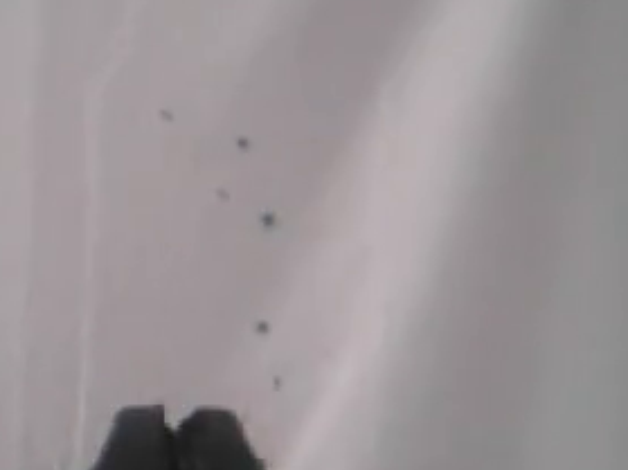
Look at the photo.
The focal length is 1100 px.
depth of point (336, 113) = 71.9 cm
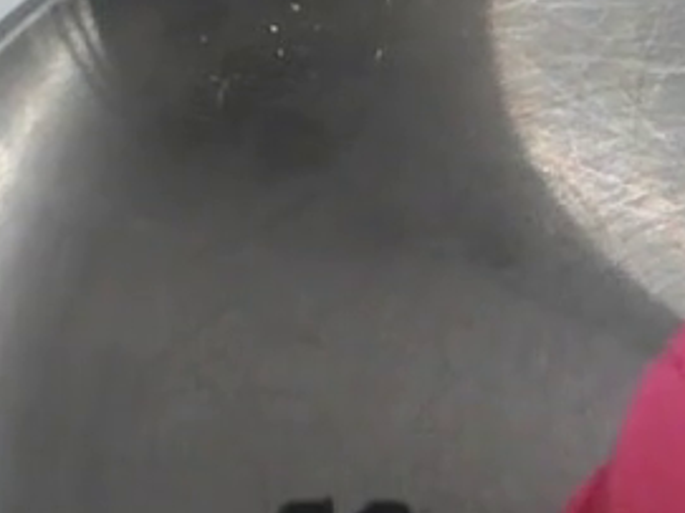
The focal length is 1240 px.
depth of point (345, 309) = 17.8 cm
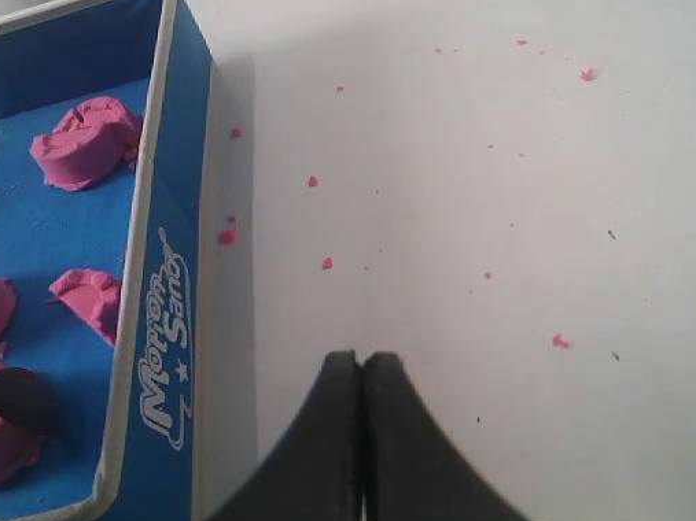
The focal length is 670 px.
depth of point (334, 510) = 7.3 cm
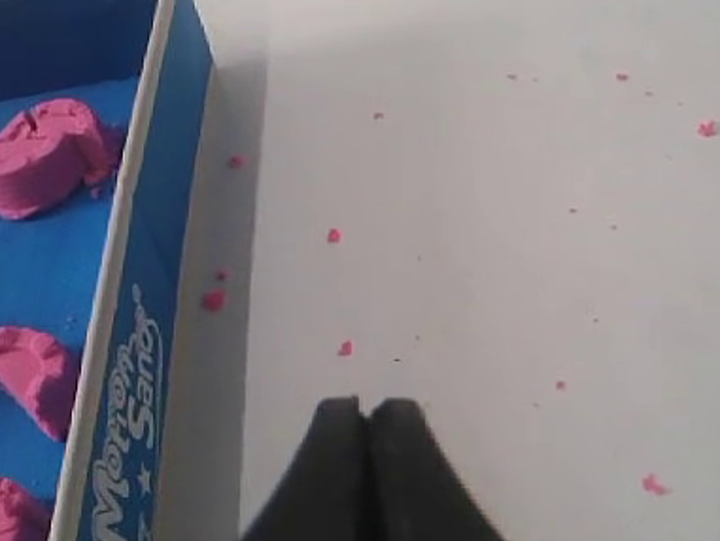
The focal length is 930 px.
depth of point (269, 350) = 44.3 cm
